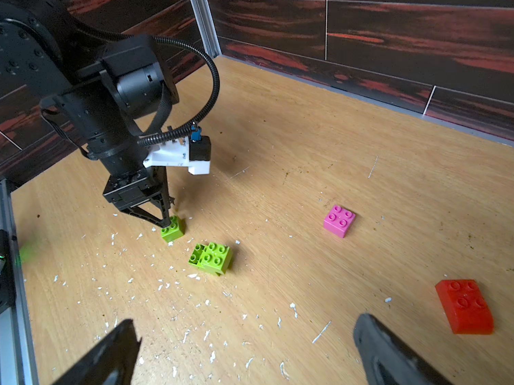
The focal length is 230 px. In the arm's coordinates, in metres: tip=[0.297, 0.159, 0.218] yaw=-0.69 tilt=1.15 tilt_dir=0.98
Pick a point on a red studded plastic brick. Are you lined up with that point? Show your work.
Red studded plastic brick: at (460, 295)
Spot straight below the gripper: (279, 372)
Offset right in the image ≈ 0.198 m
Offset up in the image ≈ 0.061 m
Image right, in the arm's axes = (cos(yaw), sin(yaw)) = (cos(-0.69), sin(-0.69)) = (0.771, -0.637)
Image up, in the arm's axes = (-sin(yaw), cos(yaw)) = (0.637, 0.771)
Move = offset right · image right + offset up · image up = 0.198 · (0.771, -0.637) + 0.061 · (0.637, 0.771) = (0.192, -0.079) m
Target = tip + move = (0.297, 0.159) + (0.192, -0.079) = (0.489, 0.080) m
Distance to move = √(0.192² + (-0.079)²) = 0.208 m
Lined up (within 0.02 m)? 0.208 ≥ 0.02, so no
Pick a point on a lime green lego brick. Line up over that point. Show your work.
Lime green lego brick: at (173, 232)
Spot straight below the gripper: (279, 372)
Offset right in the image ≈ -0.155 m
Offset up in the image ≈ 0.175 m
Image right, in the arm's axes = (cos(yaw), sin(yaw)) = (cos(-0.69), sin(-0.69)) = (0.771, -0.637)
Image up, in the arm's axes = (-sin(yaw), cos(yaw)) = (0.637, 0.771)
Move = offset right · image right + offset up · image up = -0.155 · (0.771, -0.637) + 0.175 · (0.637, 0.771) = (-0.008, 0.234) m
Target = tip + move = (0.297, 0.159) + (-0.008, 0.234) = (0.289, 0.393) m
Distance to move = √((-0.008)² + 0.234²) = 0.234 m
Lined up already (within 0.02 m)? 0.234 ≥ 0.02, so no
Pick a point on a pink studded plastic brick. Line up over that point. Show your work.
Pink studded plastic brick: at (339, 219)
Spot straight below the gripper: (279, 372)
Offset right in the image ≈ 0.100 m
Offset up in the image ≈ 0.162 m
Image right, in the arm's axes = (cos(yaw), sin(yaw)) = (cos(-0.69), sin(-0.69)) = (0.771, -0.637)
Image up, in the arm's axes = (-sin(yaw), cos(yaw)) = (0.637, 0.771)
Move = offset right · image right + offset up · image up = 0.100 · (0.771, -0.637) + 0.162 · (0.637, 0.771) = (0.180, 0.061) m
Target = tip + move = (0.297, 0.159) + (0.180, 0.061) = (0.477, 0.220) m
Distance to move = √(0.180² + 0.061²) = 0.190 m
Lined up already (within 0.02 m)? 0.190 ≥ 0.02, so no
